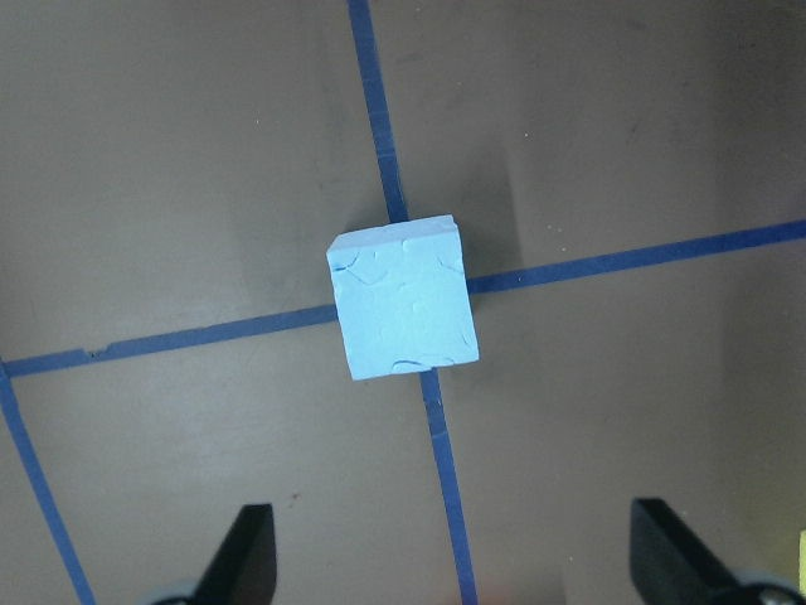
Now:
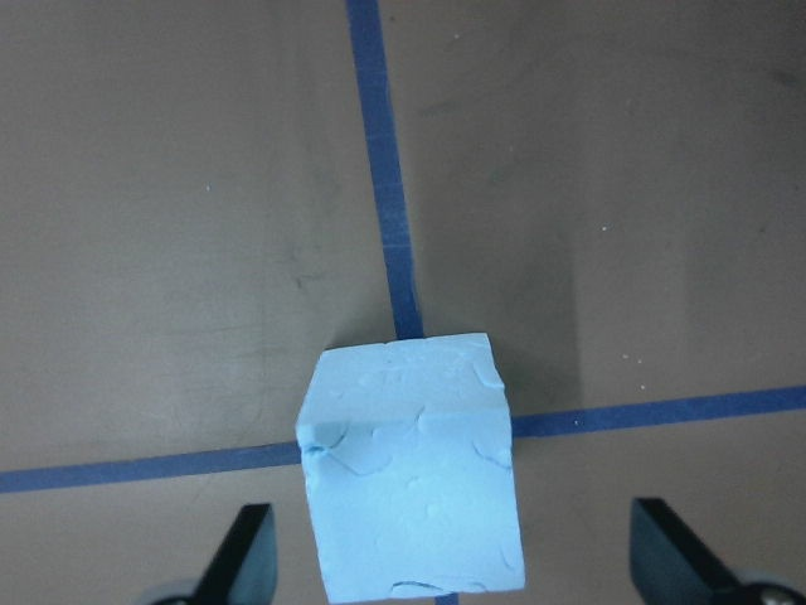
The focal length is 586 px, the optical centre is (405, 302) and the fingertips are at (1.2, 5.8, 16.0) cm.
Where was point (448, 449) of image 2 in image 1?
[423, 262]
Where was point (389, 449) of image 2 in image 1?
[386, 265]
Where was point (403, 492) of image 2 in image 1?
[396, 294]
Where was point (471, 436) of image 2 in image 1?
[437, 252]
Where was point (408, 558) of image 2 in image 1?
[402, 342]
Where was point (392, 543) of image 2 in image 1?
[391, 332]
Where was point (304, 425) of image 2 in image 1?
[331, 254]
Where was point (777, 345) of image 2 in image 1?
[655, 214]
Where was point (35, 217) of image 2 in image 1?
[138, 149]
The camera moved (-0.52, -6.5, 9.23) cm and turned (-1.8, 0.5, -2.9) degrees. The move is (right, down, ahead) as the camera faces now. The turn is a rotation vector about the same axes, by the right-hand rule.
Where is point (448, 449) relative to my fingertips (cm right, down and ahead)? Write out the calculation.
Match in image 1: (423, 262)
Lens distortion: small
Without the rotation = (423, 262) rotated by (1.8, -0.5, 2.9) degrees = (420, 244)
Shift in y = 244 - 449 = -205 px
Pixels from centre = 244 - 302 = -58 px
Depth = (focal length * move down - pixels from centre * move ahead) / shift = (586 * (-6.5) - (-58) * 9.23) / (-205) = (-3809 - (-535.34)) / (-205) = -3273.66 / (-205) = 16.0 cm
Right of the camera = (x - centre x) * depth / focal length = (448 - 405) * 16.0 / 586 = 1.2 cm
Down from the camera = (y - centre y) * depth / focal length = (449 - 302) * 16.0 / 586 = 4.0 cm
From the fingertips = (right, down, depth) - fingertips = (1.2, 4.0, 16.0) - (1.2, 5.8, 16.0) = (0.0, -1.8, 0.0) cm
Would closing now pinch that exact spot? maybe
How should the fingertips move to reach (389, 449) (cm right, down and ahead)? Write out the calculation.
Match in image 1: (386, 265)
Lens distortion: small
Without the rotation = (386, 265) rotated by (1.8, -0.5, 2.9) degrees = (383, 245)
Shift in y = 245 - 449 = -204 px
Pixels from centre = 245 - 302 = -57 px
Depth = (focal length * move down - pixels from centre * move ahead) / shift = (586 * (-6.5) - (-57) * 9.23) / (-204) = (-3809 - (-526.11)) / (-204) = -3282.89 / (-204) = 16.1 cm
Right of the camera = (x - centre x) * depth / focal length = (389 - 405) * 16.1 / 586 = -0.4 cm
Down from the camera = (y - centre y) * depth / focal length = (449 - 302) * 16.1 / 586 = 4.0 cm
From the fingertips = (right, down, depth) - fingertips = (-0.4, 4.0, 16.1) - (1.2, 5.8, 16.0) = (-1.6, -1.8, 0.1) cm
Would closing now pinch that exact spot? maybe
